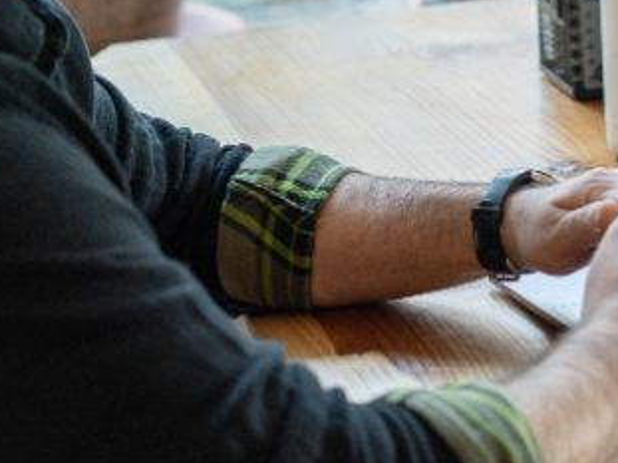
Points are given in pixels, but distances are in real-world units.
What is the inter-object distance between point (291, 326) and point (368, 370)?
118 mm

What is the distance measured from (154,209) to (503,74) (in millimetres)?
483

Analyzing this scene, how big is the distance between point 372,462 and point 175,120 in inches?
31.0

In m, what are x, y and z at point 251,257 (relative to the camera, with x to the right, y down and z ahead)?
(-0.04, 0.02, 1.52)

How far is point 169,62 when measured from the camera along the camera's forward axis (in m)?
2.01

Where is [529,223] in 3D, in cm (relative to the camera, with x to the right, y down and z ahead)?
(14, -1, 146)

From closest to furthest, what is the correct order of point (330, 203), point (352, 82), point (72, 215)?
point (72, 215), point (330, 203), point (352, 82)

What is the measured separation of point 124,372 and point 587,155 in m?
0.74

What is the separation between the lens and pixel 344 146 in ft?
5.77

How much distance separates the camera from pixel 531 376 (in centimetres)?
120

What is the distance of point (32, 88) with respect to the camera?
1137mm

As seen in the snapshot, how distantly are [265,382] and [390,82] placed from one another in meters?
0.88

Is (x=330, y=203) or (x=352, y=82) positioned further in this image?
(x=352, y=82)

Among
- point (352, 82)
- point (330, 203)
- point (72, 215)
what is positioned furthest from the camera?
point (352, 82)

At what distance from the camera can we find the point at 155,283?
3.53 feet

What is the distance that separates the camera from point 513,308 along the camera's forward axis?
1.47m

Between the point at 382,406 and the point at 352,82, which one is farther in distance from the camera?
the point at 352,82

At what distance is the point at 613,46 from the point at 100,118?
1.34ft

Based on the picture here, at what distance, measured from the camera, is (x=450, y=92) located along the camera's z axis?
6.23 feet

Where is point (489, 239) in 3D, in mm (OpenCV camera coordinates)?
(118, 5, 1479)

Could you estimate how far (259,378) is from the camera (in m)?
1.07

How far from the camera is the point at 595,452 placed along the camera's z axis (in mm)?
1170

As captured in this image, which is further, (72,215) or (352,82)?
(352,82)
